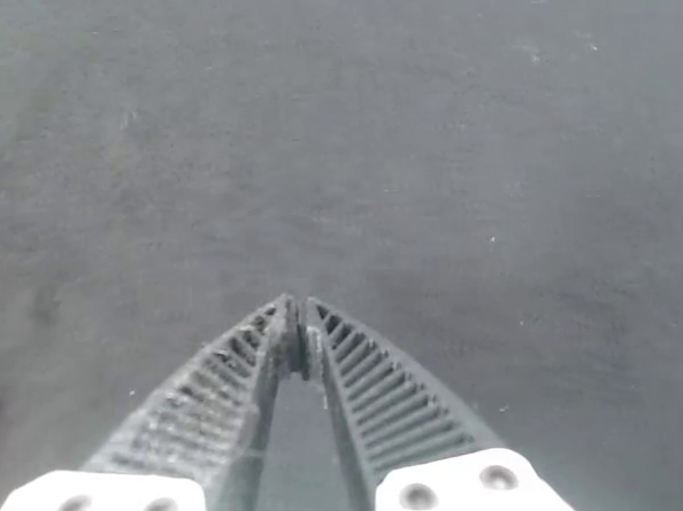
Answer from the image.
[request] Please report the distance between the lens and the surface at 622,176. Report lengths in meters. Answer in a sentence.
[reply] The camera sees the surface at 622,176 at a depth of 0.203 meters.
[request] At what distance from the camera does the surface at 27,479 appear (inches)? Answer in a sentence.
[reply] Along the camera's viewing axis, the surface at 27,479 is 6.3 inches out.
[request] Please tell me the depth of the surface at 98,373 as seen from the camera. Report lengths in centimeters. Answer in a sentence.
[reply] The surface at 98,373 lies at roughly 17.0 centimeters from the camera.
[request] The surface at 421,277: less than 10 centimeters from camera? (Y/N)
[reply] N
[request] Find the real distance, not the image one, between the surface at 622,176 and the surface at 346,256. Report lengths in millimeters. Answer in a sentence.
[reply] The surface at 346,256 lies at a distance from the surface at 622,176 of about 113 millimeters.
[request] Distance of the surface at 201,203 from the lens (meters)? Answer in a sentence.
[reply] The camera is separated from the surface at 201,203 by 0.189 meters.
